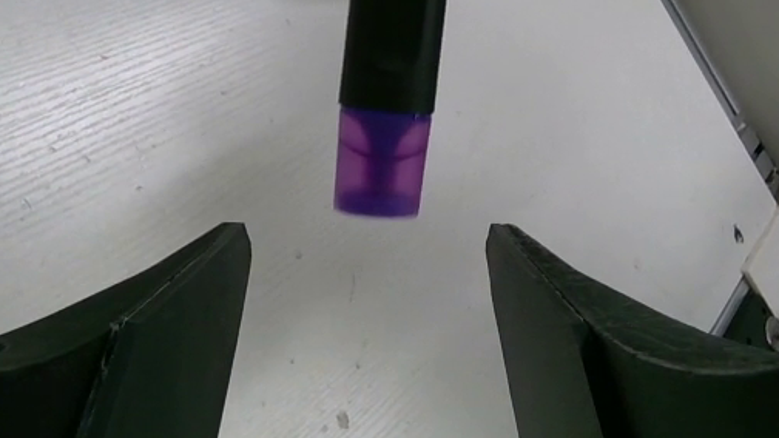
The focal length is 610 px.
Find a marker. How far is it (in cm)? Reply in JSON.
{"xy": [397, 10], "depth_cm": 15.9}
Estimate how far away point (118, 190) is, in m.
0.268
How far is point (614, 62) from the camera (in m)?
0.494
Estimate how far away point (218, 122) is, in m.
0.301
